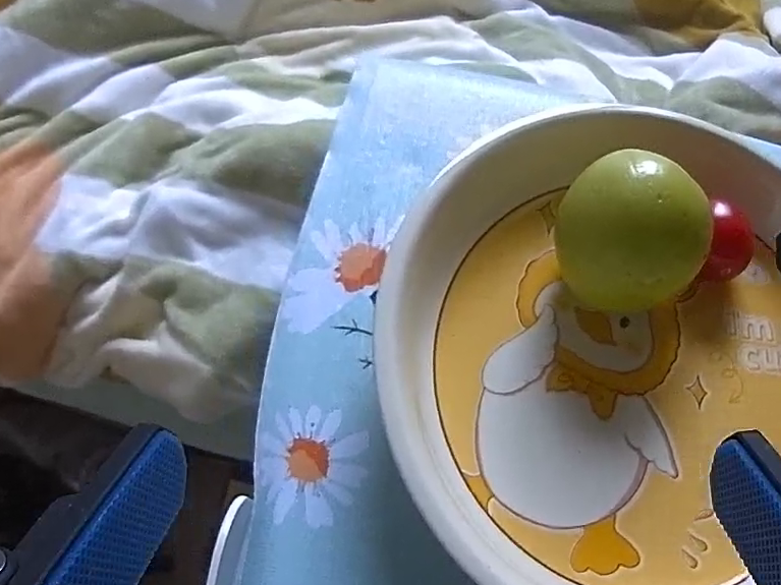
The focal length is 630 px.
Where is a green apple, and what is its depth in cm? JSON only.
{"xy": [633, 220], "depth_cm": 18.8}
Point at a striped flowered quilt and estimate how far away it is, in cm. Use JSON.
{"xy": [28, 118], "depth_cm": 47.3}
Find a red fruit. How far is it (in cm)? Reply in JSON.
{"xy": [729, 256], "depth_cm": 21.9}
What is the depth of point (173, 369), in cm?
38.5
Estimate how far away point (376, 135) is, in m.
0.261
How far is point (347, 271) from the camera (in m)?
0.226
